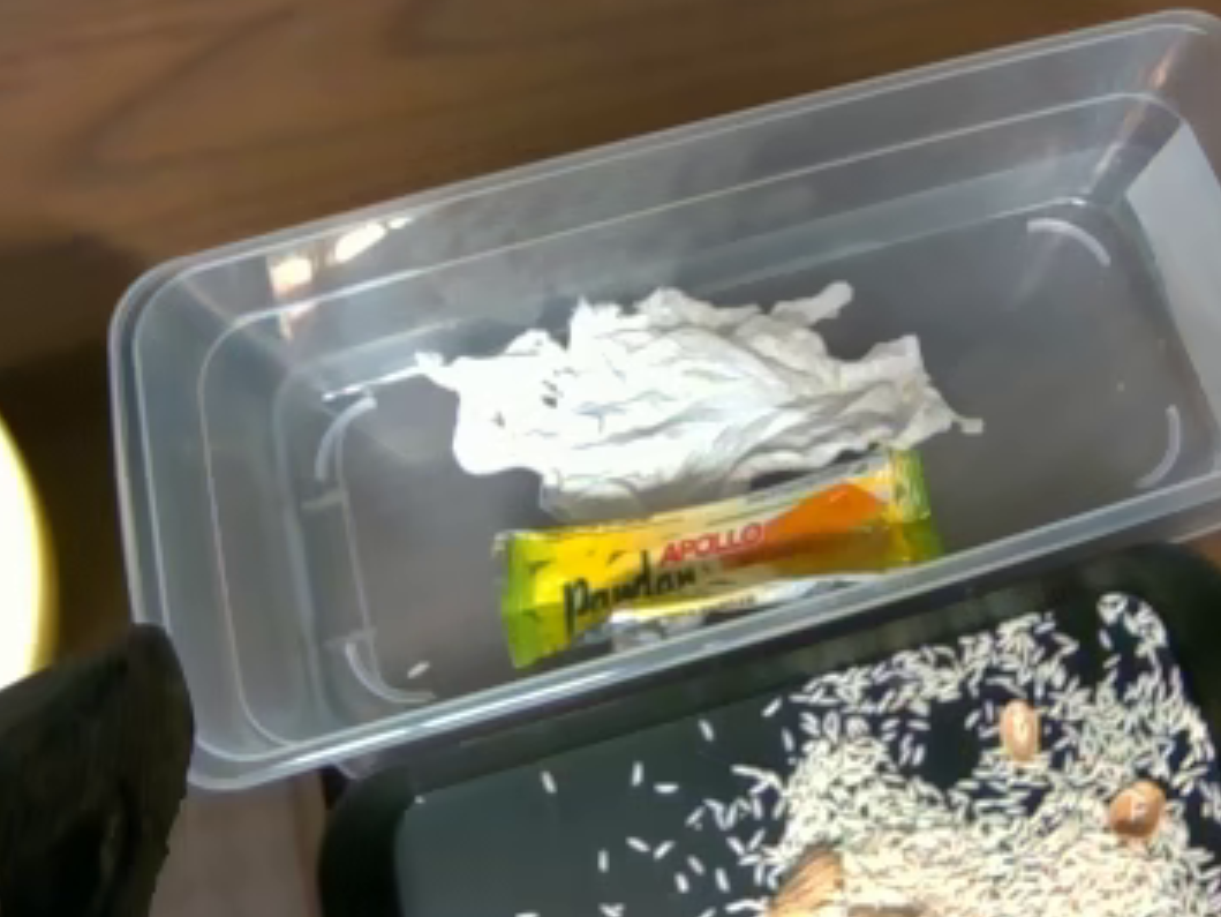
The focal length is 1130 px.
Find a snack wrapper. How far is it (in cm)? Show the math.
Position in the image: (624, 579)
Edges: (502, 603), (928, 508)
Span in pixels = sqrt((928 - 502)^2 + (603 - 508)^2) = 436 px
True span ≈ 13.5 cm
Distance = focal length * true span / span in pixels = 1130 * 13.5 / 436 = 35.0 cm
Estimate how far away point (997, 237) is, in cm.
40.6
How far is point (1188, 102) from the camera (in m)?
0.341
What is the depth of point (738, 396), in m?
0.362
